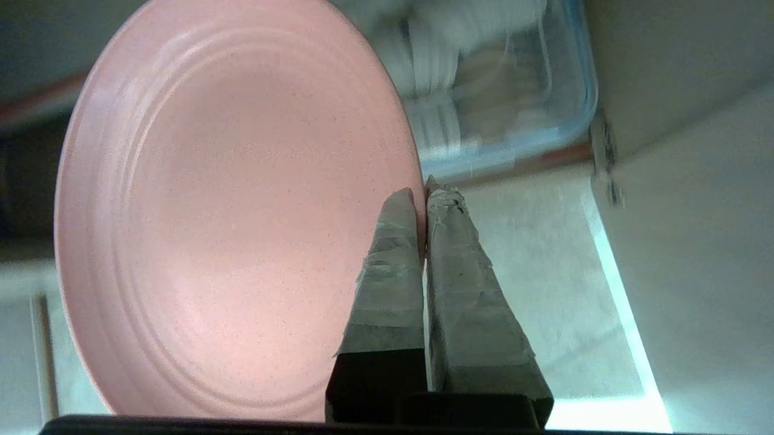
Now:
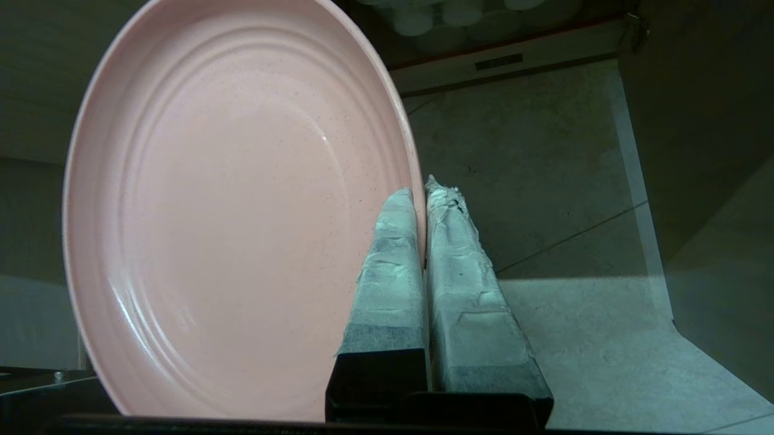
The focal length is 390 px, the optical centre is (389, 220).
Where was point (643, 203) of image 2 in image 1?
[630, 323]
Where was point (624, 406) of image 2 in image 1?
out of view
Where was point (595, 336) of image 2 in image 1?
out of view
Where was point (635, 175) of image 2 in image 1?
[621, 295]
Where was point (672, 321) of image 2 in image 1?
out of view
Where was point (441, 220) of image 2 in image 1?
moved
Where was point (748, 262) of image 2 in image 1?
out of view
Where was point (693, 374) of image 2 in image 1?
out of view
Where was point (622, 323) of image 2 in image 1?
out of view
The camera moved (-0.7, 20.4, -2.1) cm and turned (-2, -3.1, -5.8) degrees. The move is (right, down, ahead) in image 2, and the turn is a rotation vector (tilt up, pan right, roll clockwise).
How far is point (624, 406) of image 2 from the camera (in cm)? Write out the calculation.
Match in image 1: out of view, so can't triangulate
Depth ≈ 59.9 cm
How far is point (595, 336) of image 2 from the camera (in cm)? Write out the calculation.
Match in image 1: out of view, so can't triangulate
Depth ≈ 61.9 cm
